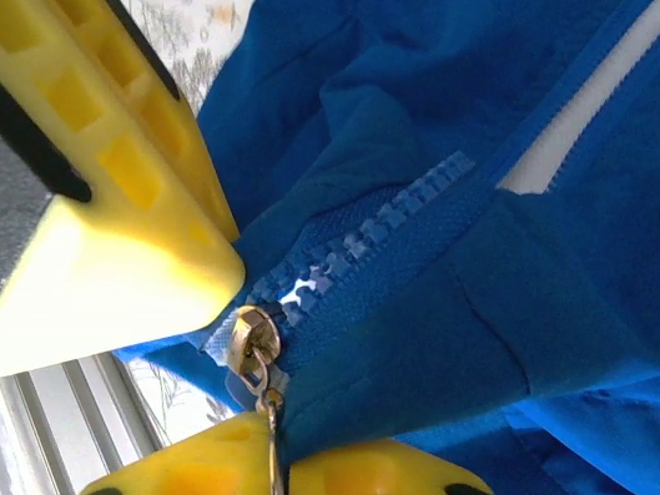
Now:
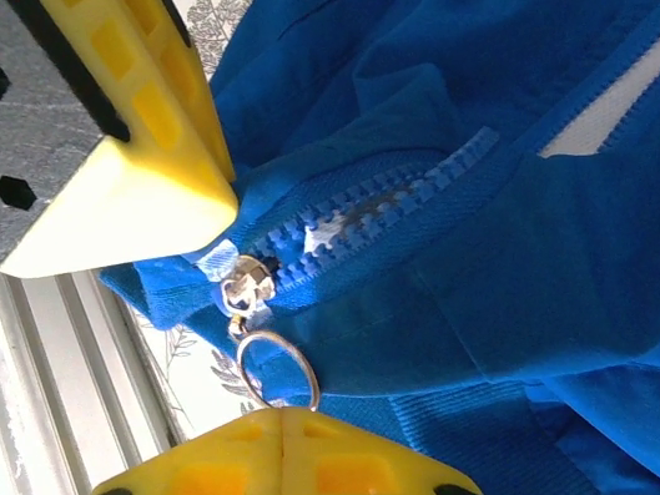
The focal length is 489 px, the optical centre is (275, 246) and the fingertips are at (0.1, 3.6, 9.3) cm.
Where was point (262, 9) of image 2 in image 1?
[233, 70]
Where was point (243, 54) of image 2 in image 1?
[218, 111]
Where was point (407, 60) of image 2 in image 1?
[373, 103]
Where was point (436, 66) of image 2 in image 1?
[401, 105]
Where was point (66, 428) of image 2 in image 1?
[67, 486]
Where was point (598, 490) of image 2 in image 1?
out of view
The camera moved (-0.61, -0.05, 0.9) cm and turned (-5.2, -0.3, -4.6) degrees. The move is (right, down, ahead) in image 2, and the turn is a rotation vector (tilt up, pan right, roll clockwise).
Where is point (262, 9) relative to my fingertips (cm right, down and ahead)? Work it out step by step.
Match in image 1: (233, 70)
Lens distortion: small, but the point shifts too little to triangulate reliably
Depth ≈ 21.3 cm
Right of the camera = (x - centre x) · depth / focal length = (262 - 275) · 21.3 / 489 = -0.6 cm
Down from the camera = (y - centre y) · depth / focal length = (9 - 246) · 21.3 / 489 = -10.3 cm
Offset = (right, down, depth) - fingertips = (-0.6, -10.3, 21.3) - (0.1, 3.6, 9.3) = (-0.7, -13.9, 12.0) cm
Would the fingertips close on that exact spot? no
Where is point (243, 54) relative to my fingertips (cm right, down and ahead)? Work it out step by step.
Match in image 1: (218, 111)
Lens distortion: small, but the point shifts too little to triangulate reliably
Depth ≈ 21.0 cm
Right of the camera = (x - centre x) · depth / focal length = (243 - 275) · 21.0 / 489 = -1.4 cm
Down from the camera = (y - centre y) · depth / focal length = (54 - 246) · 21.0 / 489 = -8.2 cm
Offset = (right, down, depth) - fingertips = (-1.4, -8.2, 21.0) - (0.1, 3.6, 9.3) = (-1.5, -11.8, 11.7) cm
Would the fingertips close on that exact spot? no
